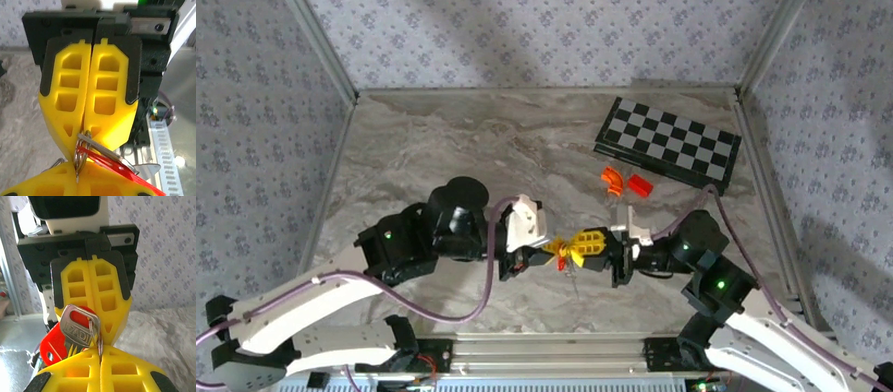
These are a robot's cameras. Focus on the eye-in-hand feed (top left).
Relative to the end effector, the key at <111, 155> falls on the right.
